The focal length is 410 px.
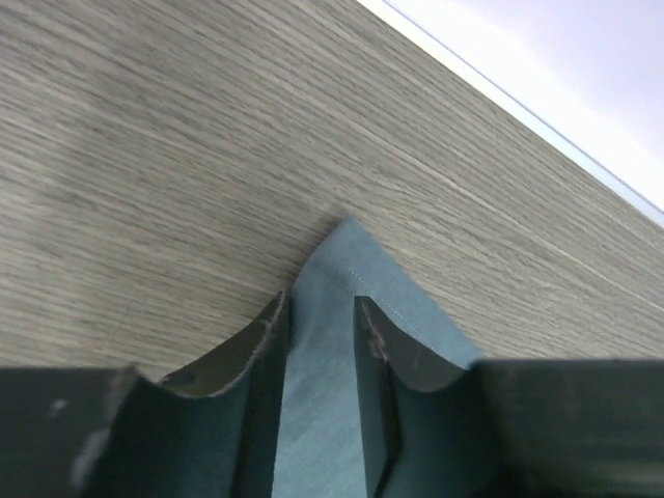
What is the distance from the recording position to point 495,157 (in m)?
0.182

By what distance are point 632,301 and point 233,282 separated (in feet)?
0.725

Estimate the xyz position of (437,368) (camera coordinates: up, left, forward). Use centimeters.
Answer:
(-2.3, -2.0, 8.0)

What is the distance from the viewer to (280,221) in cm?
15.0

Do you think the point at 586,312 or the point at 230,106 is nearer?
the point at 230,106

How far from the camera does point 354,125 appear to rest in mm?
157

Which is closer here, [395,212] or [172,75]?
[172,75]

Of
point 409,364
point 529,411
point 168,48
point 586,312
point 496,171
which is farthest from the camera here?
point 586,312

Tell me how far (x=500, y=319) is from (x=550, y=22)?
0.133m

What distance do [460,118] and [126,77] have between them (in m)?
0.128

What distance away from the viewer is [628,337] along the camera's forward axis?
0.752ft

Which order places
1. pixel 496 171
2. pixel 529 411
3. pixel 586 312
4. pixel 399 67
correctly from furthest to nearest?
pixel 586 312 → pixel 496 171 → pixel 399 67 → pixel 529 411

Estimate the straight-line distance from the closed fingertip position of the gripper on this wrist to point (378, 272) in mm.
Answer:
29

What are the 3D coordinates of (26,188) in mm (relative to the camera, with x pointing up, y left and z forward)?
(19, 92, 121)

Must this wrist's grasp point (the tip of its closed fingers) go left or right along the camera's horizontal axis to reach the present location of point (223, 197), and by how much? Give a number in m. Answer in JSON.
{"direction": "left", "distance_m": 0.035}

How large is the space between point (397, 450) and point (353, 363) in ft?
0.353

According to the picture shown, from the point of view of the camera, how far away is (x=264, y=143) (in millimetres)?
145

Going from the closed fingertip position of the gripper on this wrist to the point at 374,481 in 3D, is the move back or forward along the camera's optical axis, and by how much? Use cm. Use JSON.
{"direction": "back", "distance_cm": 6.3}

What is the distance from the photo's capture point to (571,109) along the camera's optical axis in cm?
18.6

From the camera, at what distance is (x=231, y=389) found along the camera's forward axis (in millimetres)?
63

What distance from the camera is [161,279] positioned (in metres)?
0.138

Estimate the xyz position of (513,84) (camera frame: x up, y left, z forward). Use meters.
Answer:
(0.074, -0.080, 0.179)

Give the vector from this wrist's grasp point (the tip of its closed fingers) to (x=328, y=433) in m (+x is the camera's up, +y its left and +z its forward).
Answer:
(-0.056, -0.001, 0.017)

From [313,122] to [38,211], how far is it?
0.309 feet

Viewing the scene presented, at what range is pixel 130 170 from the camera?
131 millimetres

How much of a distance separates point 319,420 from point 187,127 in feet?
0.398

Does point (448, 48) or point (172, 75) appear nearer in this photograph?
point (172, 75)
